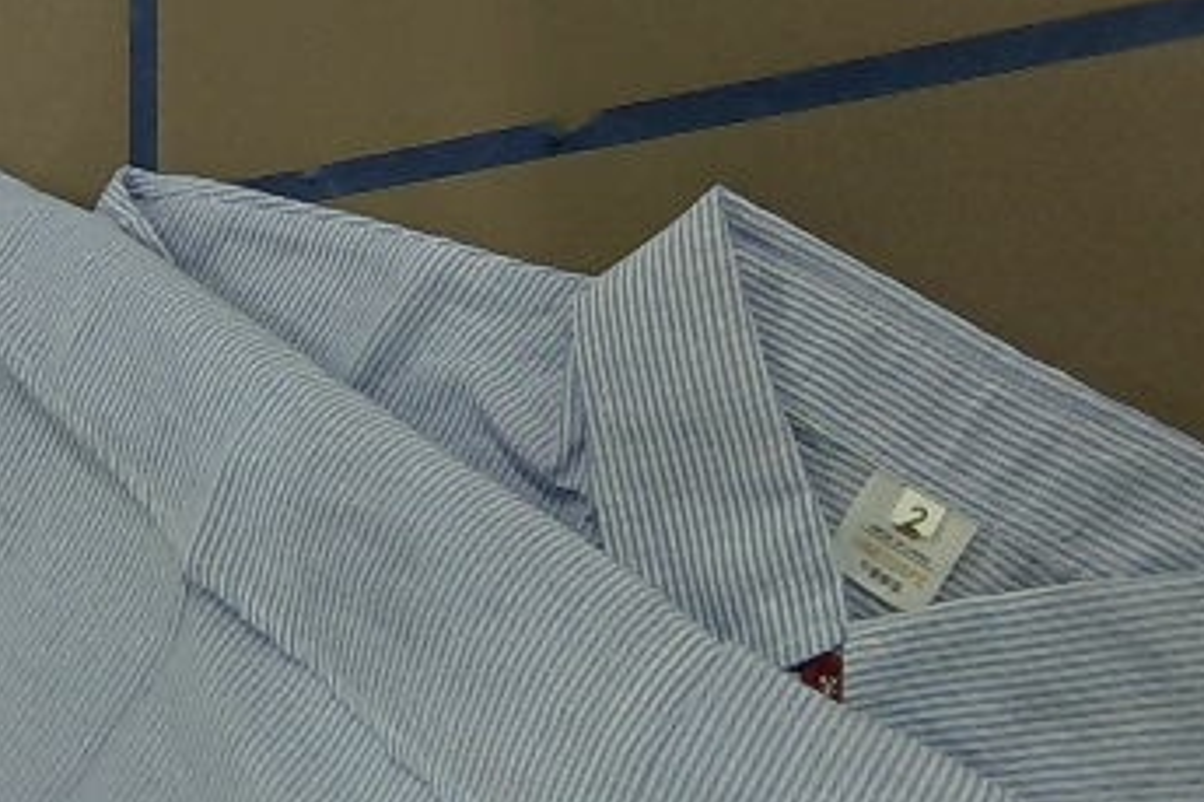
1. With the gripper opened to 0.042 metres, will the label at column 901, row 537 fit between the fingers?
yes
